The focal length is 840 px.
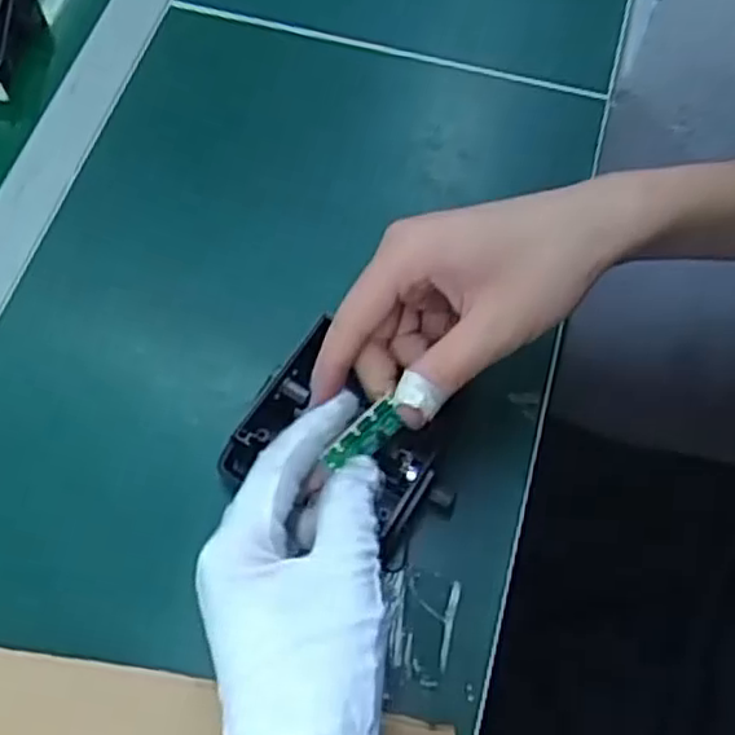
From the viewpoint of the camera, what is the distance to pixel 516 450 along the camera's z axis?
0.44m

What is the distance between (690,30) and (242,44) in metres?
0.28

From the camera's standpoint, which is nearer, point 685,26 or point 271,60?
point 685,26

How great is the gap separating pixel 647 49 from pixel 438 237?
261mm

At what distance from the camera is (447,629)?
40.2cm

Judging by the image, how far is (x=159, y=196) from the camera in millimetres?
556

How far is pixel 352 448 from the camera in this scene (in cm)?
36.1

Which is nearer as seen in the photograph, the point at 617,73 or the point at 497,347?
the point at 497,347

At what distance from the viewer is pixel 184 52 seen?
56.7 centimetres

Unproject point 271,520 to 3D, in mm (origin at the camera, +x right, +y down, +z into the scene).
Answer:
(-38, 59, 326)

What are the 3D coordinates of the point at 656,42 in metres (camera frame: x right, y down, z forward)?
(0.174, -0.198, 0.516)

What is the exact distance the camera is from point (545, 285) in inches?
14.07

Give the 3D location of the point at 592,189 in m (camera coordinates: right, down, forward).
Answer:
(0.098, -0.079, 0.377)

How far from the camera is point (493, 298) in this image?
0.35 meters

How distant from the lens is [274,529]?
327mm

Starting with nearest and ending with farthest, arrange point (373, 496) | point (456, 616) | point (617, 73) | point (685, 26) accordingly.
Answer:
point (373, 496), point (456, 616), point (685, 26), point (617, 73)

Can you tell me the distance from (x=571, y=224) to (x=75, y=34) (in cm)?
40.7

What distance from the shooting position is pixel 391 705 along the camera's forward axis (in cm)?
38.3

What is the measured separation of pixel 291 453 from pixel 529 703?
11.10 inches

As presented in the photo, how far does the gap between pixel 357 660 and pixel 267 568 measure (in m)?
0.05

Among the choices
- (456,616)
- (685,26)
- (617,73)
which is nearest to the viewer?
(456,616)

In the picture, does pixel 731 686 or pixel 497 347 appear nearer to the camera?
pixel 497 347
